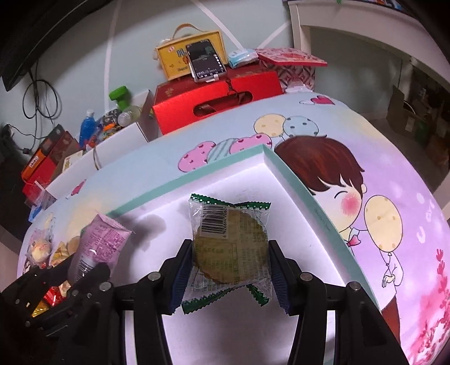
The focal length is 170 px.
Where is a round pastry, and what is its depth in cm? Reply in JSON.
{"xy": [235, 259], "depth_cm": 10.0}
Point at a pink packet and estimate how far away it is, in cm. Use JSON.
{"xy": [103, 237], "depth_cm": 13.9}
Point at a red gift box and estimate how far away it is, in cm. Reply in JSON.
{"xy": [183, 102], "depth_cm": 36.0}
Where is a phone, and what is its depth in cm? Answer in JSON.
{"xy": [207, 66], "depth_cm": 34.4}
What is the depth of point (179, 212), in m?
0.207
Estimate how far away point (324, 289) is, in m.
0.061
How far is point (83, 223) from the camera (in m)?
0.238
